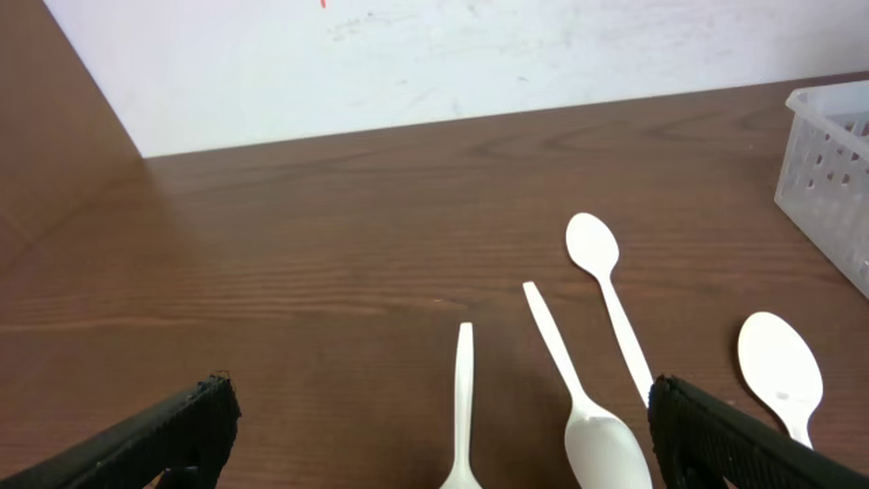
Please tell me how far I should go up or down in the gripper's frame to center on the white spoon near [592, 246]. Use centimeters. Down 8.2 centimeters
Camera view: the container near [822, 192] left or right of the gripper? Right
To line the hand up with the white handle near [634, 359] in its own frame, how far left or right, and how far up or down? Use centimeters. Right 12.2 centimeters, then down 11.0 centimeters
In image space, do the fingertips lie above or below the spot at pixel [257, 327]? Below
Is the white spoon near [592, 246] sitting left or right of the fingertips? Right
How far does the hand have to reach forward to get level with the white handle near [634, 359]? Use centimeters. Approx. 14.2 centimeters
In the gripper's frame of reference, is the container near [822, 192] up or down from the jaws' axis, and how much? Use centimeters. Down 2.8 centimeters
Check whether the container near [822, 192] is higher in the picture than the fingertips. Yes
